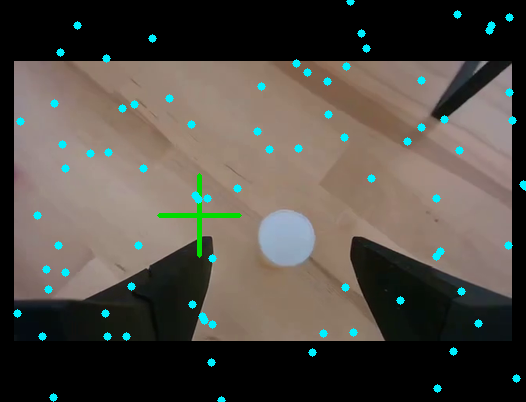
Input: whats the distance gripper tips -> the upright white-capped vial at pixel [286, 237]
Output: The gap is 0.4 cm.
